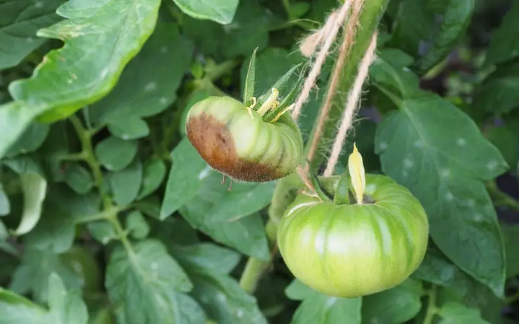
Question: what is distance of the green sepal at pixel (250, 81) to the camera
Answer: Approx. 327 millimeters.

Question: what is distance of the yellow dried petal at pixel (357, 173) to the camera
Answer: Approx. 357 millimeters.

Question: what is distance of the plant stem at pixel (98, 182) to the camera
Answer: Approx. 532 millimeters.

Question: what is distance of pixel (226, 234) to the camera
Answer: Approx. 478 millimeters.

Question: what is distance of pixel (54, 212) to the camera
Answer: Approx. 551 millimeters.

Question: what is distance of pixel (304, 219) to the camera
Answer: Approx. 357 millimeters.

